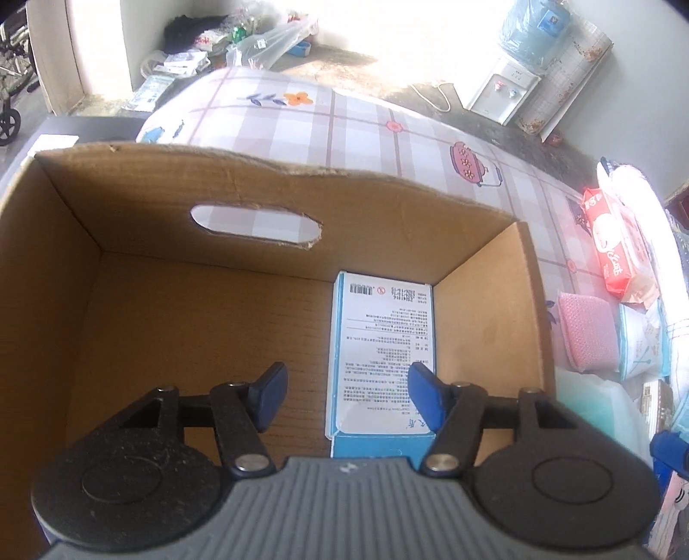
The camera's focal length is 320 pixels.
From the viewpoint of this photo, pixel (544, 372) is 13.1 cm away.
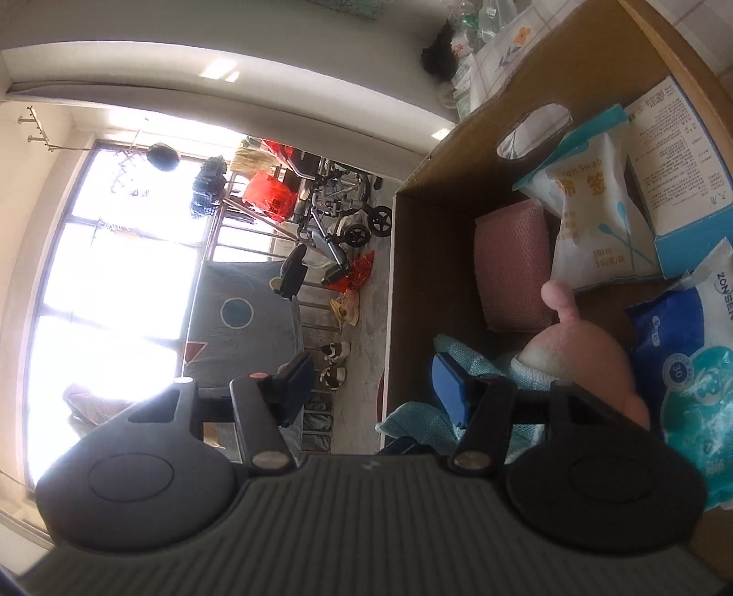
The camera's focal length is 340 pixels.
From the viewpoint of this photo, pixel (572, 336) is 17.0 cm away.
